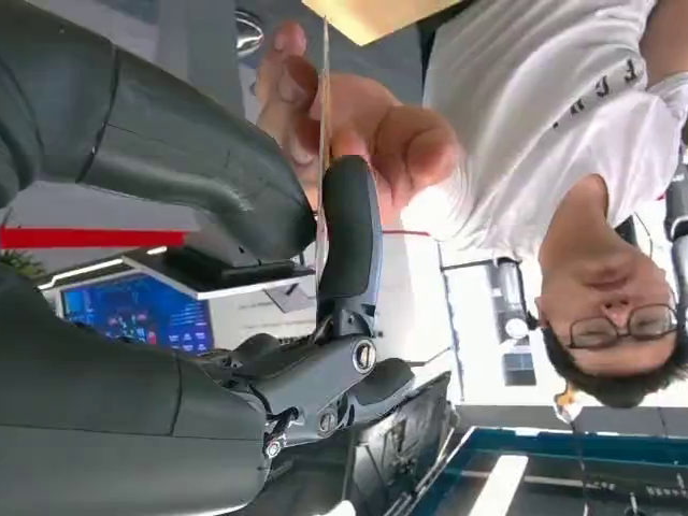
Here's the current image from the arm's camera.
**Question:** Can you estimate how far the point at (515, 28) is from the point at (558, 63)? Report lengths in mm.
**Answer:** 85 mm

**Question:** Check if the point at (515, 28) is closer to camera than the point at (476, 290).
**Answer:** yes

**Question:** Now determine: the point at (454, 87) or the point at (435, 280), which is farther from the camera?
**Answer:** the point at (435, 280)

**Question:** what is distance of the point at (521, 109) to the camera
Report lengths in mm.
**Answer:** 722 mm

**Question:** the point at (558, 63) vs the point at (257, 269), which is further away
**Answer:** the point at (257, 269)

**Question:** How far is it from the point at (435, 280) over to the point at (454, 87)? Report lengths in mm.
**Answer:** 4530 mm

